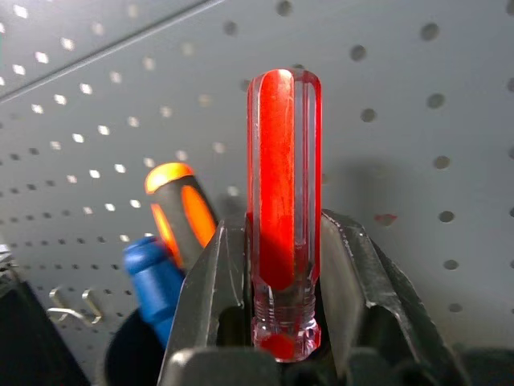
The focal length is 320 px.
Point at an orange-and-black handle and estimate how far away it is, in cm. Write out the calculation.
Position in the image: (185, 216)
Edges: (157, 226), (206, 200)
Size in the image = √((206 - 157)² + (226 - 200)²) = 55 px
True size ≈ 2.6 cm
Distance from the camera = focal length · true size / size in the image = 320 · 2.6 / 55 = 15.1 cm
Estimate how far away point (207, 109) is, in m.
0.17
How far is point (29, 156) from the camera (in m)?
0.24
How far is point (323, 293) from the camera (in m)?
0.09
